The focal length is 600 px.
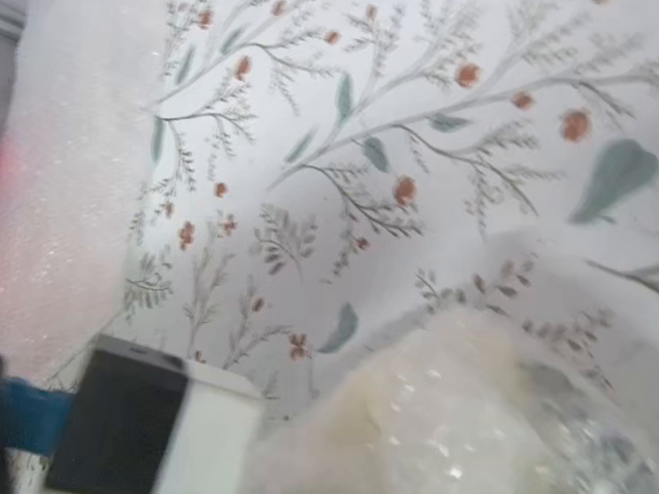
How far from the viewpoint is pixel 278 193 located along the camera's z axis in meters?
0.326

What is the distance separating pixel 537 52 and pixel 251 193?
17.7 centimetres

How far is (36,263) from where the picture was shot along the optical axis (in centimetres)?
52.3

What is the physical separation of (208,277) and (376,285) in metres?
0.132

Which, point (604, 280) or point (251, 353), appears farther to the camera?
point (251, 353)

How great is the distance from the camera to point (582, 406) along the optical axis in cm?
18.3

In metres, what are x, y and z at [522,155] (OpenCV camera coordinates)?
(0.075, -0.033, 0.225)

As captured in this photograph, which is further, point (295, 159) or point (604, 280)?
point (295, 159)

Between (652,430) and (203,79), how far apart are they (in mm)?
338

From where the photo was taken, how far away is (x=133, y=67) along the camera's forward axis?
1.550 ft

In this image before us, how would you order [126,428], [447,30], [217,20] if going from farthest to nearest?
[217,20] > [447,30] > [126,428]

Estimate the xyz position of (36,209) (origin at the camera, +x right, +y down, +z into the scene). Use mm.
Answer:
(-264, -33, 550)

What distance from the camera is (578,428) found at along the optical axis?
0.180 m

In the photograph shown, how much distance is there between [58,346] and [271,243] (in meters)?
0.233

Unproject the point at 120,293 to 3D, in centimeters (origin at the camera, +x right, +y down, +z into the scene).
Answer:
(-14.7, 3.0, 43.1)

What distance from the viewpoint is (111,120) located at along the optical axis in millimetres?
476

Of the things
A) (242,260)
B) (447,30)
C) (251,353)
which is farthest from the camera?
(242,260)

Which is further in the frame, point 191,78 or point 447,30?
point 191,78

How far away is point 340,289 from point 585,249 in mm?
116

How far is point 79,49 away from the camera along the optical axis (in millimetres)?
554

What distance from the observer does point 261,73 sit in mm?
362

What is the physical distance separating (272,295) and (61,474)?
177 millimetres

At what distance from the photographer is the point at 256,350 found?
314 millimetres
